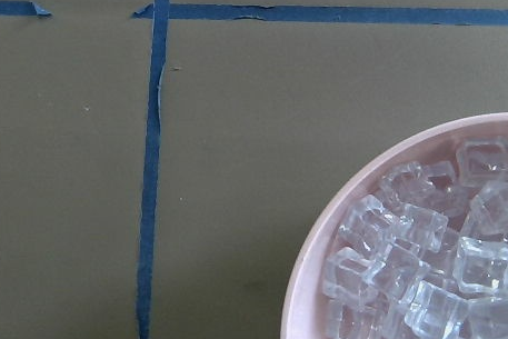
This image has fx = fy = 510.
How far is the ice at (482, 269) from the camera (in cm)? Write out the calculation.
Actual size ≈ 2.5 cm
Opposite edges: (479, 291), (487, 242)
Apparent size = √((487 - 479)² + (291 - 242)²) = 50 px
Depth = focal length × actual size / apparent size = 510 × 2.5 / 50 = 25.5 cm
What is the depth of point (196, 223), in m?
0.329
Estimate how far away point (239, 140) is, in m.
0.329
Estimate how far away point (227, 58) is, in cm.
33.1
